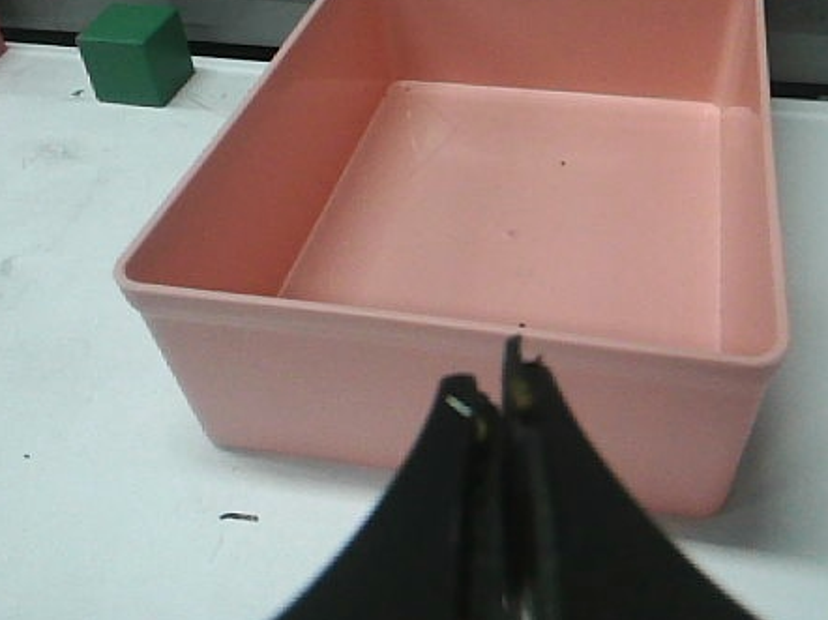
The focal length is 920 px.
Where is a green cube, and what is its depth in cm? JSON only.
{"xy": [135, 51], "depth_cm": 59.3}
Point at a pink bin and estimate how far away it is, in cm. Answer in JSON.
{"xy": [497, 141], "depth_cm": 56.8}
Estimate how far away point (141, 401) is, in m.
0.42
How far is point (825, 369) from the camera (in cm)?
42.3
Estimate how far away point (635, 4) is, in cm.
56.2
